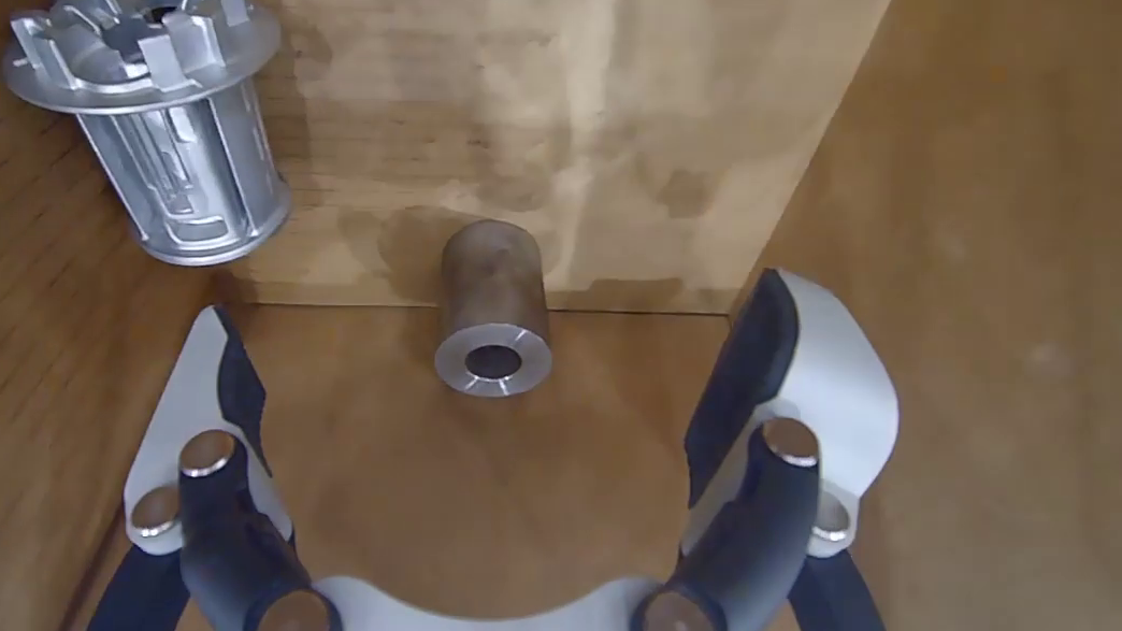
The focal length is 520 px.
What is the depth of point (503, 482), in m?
0.213
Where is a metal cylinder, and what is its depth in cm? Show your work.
Pixel: (499, 264)
Opposite edges: (493, 220), (493, 396)
Size in the image = 396 - 220 = 176 px
Real size ~ 7.4 cm
Depth = focal length * real size / size in the image = 520 * 7.4 / 176 = 21.9 cm
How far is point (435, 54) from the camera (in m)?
0.176
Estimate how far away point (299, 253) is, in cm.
23.9
